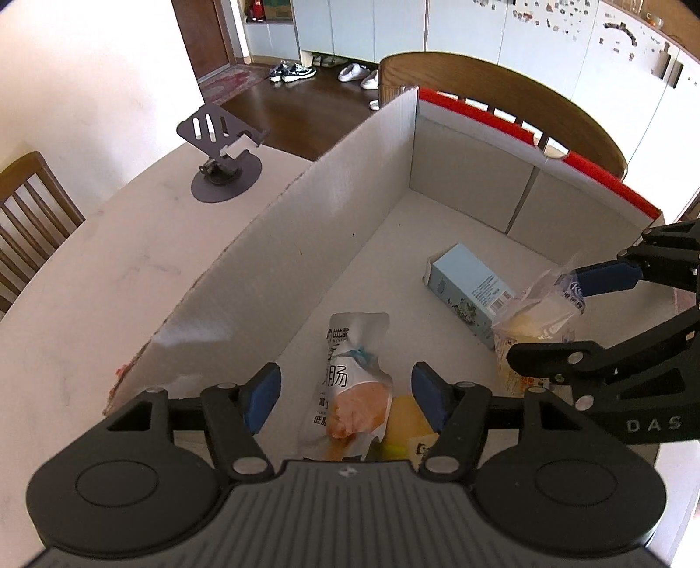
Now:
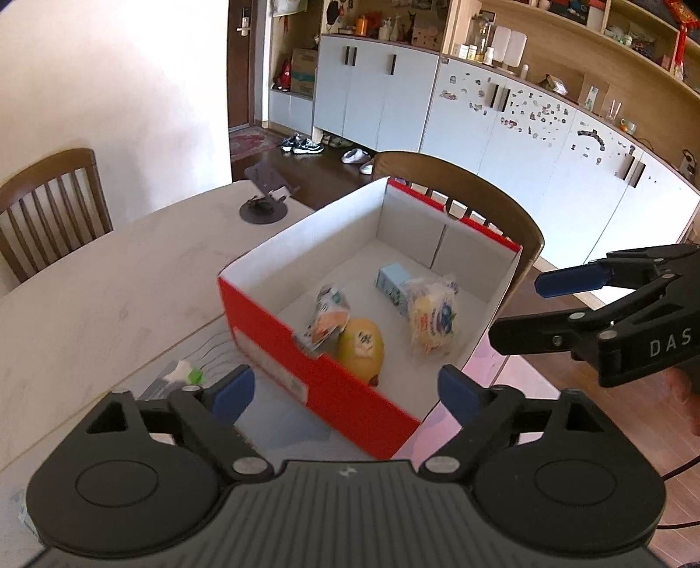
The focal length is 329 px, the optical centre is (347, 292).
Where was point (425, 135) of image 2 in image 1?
[428, 35]
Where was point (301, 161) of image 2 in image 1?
[294, 89]
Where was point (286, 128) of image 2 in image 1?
[271, 58]
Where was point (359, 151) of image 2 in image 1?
[356, 66]
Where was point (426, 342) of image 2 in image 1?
hidden
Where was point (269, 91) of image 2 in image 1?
[244, 25]
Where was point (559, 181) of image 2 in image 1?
[590, 78]
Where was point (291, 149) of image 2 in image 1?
[281, 78]
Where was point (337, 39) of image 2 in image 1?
out of view
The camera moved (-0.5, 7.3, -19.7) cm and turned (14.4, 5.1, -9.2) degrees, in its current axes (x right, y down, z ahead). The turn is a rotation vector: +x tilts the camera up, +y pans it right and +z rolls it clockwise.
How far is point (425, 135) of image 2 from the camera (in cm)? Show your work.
Same point in image 1: (428, 35)
Lens distortion: too large to triangulate
Depth by eye ≈ 186.5 cm
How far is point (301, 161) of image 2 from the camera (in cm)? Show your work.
Same point in image 1: (294, 89)
Lens distortion: too large to triangulate
Depth by eye ≈ 237.3 cm
